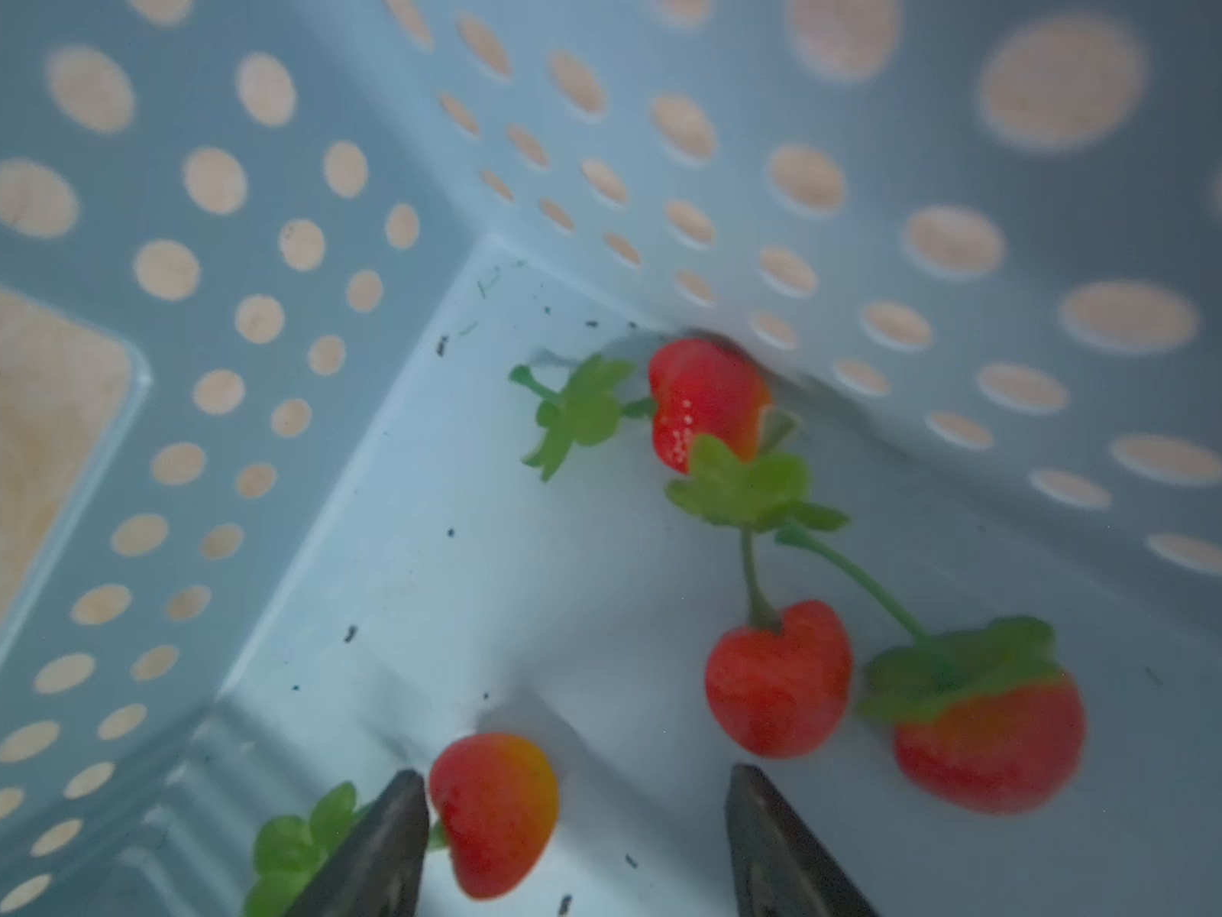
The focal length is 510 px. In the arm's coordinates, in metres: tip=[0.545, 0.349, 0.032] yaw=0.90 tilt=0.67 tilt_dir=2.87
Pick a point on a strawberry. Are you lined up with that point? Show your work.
Strawberry: pixel (494, 785)
Where the gripper would land if lowered straight down: (596, 752)
Offset right in the image ≈ -0.016 m
Offset up in the image ≈ -0.004 m
Image right, in the arm's axes = (cos(yaw), sin(yaw)) = (cos(0.90), sin(0.90)) = (0.622, 0.783)
Image up, in the arm's axes = (-sin(yaw), cos(yaw)) = (-0.783, 0.622)
Move = offset right × image right + offset up × image up = -0.016 × (0.622, 0.783) + (-0.004) × (-0.783, 0.622) = (-0.007, -0.015) m
Goal = tip + move = (0.545, 0.349) + (-0.007, -0.015) = (0.538, 0.334) m
Distance to move = √((-0.007)² + (-0.015)²) = 0.017 m
Lined up (within 0.02 m)? 0.017 < 0.02, so yes
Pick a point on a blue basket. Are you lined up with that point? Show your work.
Blue basket: pixel (988, 212)
Where the gripper would land if lowered straight down: (596, 752)
Offset right in the image ≈ 0.052 m
Offset up in the image ≈ 0.064 m
Image right, in the arm's axes = (cos(yaw), sin(yaw)) = (cos(0.90), sin(0.90)) = (0.622, 0.783)
Image up, in the arm's axes = (-sin(yaw), cos(yaw)) = (-0.783, 0.622)
Move = offset right × image right + offset up × image up = 0.052 × (0.622, 0.783) + 0.064 × (-0.783, 0.622) = (-0.018, 0.081) m
Goal = tip + move = (0.545, 0.349) + (-0.018, 0.081) = (0.527, 0.430) m
Distance to move = √((-0.018)² + 0.081²) = 0.083 m
Lined up (within 0.02 m)? 0.083 ≥ 0.02, so no
